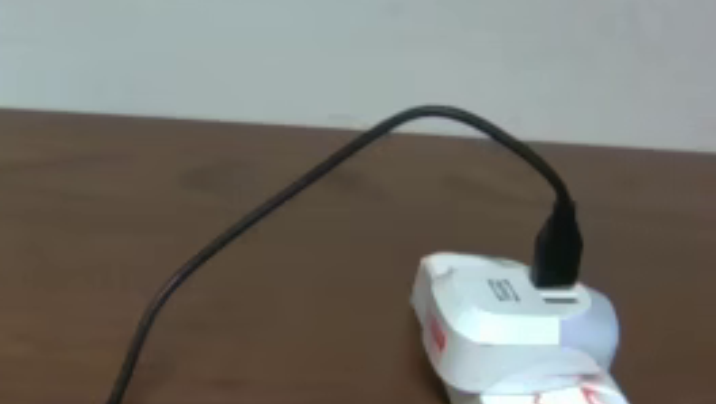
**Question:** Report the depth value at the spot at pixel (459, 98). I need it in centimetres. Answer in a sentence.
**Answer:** The spot at pixel (459, 98) appears at a camera distance of 64.2 cm.

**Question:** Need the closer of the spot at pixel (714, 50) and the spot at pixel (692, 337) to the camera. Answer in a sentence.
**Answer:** In this photo, of the spot at pixel (714, 50) and the spot at pixel (692, 337), the one closer to the camera is the spot at pixel (692, 337).

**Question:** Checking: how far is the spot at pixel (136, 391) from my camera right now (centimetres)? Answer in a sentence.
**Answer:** The distance between the lens and the spot at pixel (136, 391) is 35.2 cm.

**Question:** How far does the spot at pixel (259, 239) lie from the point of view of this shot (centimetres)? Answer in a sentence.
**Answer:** The camera's distance to the spot at pixel (259, 239) comes out to 47.7 cm.

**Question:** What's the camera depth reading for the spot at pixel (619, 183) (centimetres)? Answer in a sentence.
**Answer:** The camera is separated from the spot at pixel (619, 183) by 61.7 cm.

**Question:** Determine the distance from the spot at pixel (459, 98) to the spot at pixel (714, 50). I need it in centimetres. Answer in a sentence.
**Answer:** The Euclidean distance from the spot at pixel (459, 98) to the spot at pixel (714, 50) measures 16.9 cm.

